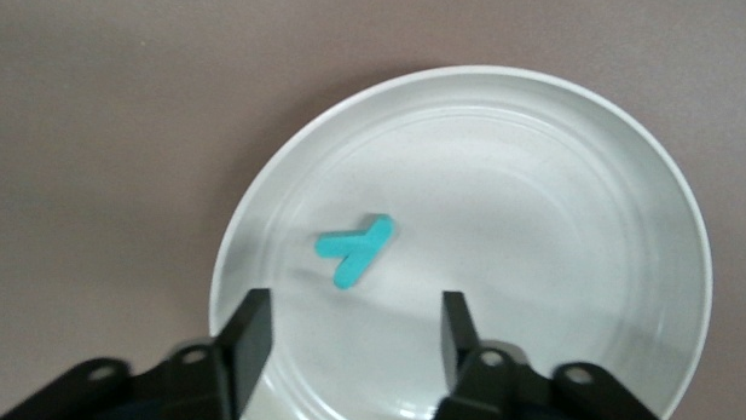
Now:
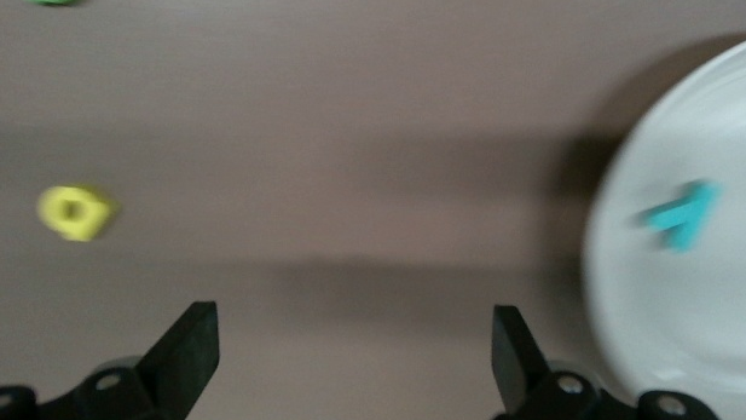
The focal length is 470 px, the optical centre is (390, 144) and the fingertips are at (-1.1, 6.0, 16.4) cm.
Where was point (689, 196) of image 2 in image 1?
[369, 228]
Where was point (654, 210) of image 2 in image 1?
[328, 234]
